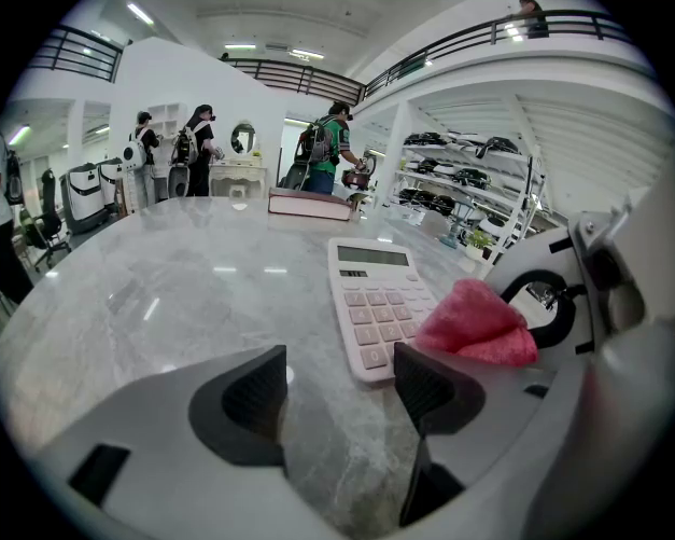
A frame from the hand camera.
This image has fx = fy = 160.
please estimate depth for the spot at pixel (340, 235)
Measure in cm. 34.3 centimetres
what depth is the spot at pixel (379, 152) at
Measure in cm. 566.7 centimetres
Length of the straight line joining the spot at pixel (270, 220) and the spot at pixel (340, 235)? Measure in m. 0.157 metres
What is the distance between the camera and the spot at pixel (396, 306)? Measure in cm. 14.7 centimetres
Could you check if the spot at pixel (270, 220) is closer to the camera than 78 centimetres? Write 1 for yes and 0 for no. 1
